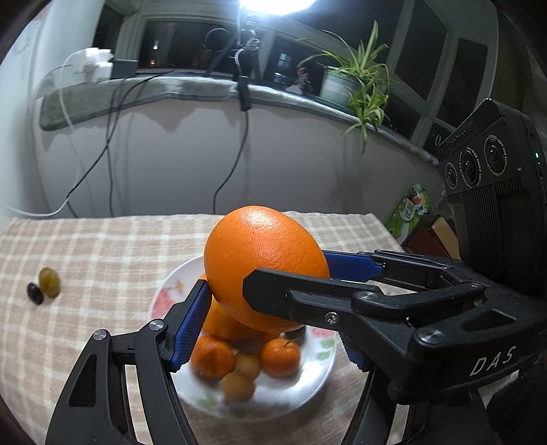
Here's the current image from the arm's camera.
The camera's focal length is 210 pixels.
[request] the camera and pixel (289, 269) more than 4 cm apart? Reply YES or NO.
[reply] YES
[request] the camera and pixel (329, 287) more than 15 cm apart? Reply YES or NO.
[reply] NO
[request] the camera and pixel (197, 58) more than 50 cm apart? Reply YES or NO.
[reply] YES
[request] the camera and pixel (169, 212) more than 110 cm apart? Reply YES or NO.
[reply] NO
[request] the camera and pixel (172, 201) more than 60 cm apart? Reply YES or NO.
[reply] NO
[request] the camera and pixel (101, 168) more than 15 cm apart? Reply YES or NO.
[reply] YES
